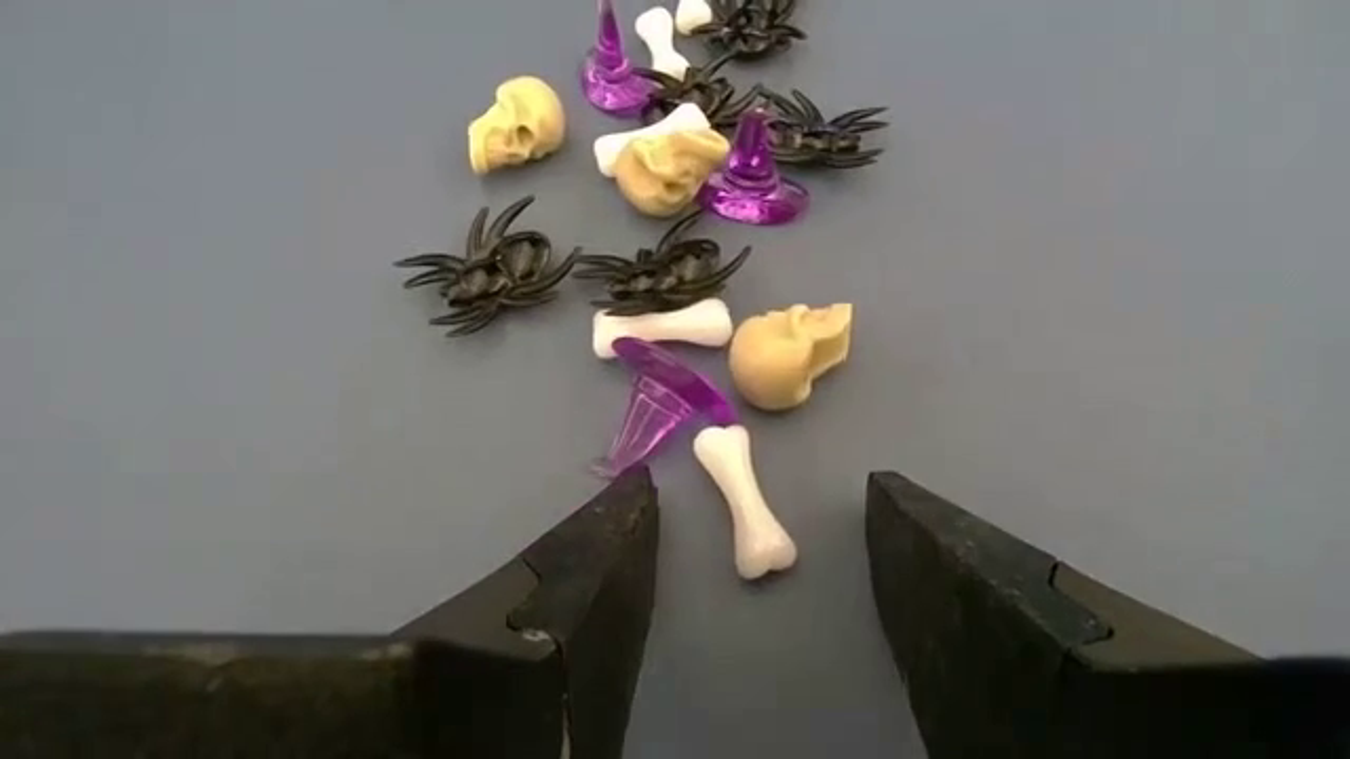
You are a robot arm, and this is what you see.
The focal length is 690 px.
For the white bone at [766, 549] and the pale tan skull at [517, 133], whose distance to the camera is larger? pale tan skull
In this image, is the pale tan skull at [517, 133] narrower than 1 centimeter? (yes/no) No.
